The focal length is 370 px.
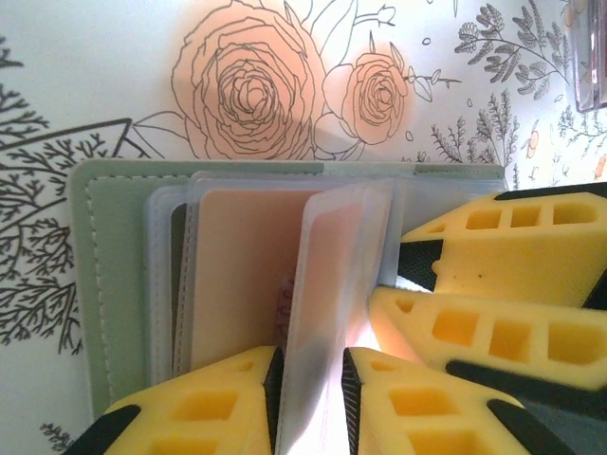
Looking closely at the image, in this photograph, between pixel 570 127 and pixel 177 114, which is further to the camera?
pixel 570 127

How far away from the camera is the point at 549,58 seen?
174 millimetres

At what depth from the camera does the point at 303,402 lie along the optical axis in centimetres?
8.9

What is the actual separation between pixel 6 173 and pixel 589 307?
5.31 inches

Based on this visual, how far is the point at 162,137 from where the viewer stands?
0.247ft

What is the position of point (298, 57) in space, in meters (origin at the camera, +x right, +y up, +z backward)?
(-0.002, 0.042, -0.090)

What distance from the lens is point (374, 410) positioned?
0.062 metres

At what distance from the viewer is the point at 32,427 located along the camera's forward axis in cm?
7.3

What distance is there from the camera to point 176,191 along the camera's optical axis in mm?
78

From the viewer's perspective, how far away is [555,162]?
0.210 metres

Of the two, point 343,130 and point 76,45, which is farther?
point 343,130

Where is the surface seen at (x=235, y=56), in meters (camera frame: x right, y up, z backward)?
(-0.016, 0.038, -0.080)

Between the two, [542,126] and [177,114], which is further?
[542,126]

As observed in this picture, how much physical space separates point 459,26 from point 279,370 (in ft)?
0.410

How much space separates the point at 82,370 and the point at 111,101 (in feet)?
0.179

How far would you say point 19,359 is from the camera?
6.9 centimetres

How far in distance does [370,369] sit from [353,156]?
0.061 meters
